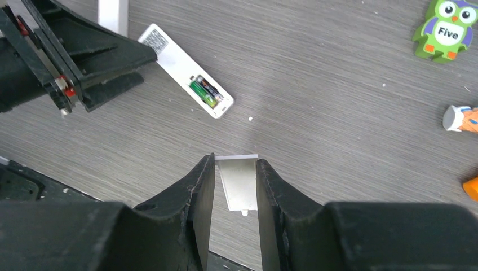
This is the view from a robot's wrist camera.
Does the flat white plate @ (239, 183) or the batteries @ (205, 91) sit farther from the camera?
the batteries
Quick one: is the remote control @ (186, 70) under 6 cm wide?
yes
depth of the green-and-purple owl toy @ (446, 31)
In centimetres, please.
27.8 cm
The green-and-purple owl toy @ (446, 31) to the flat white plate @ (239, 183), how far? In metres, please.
0.305 m
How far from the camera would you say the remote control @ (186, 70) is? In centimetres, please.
31.4 cm
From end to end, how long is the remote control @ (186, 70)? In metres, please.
0.151 m
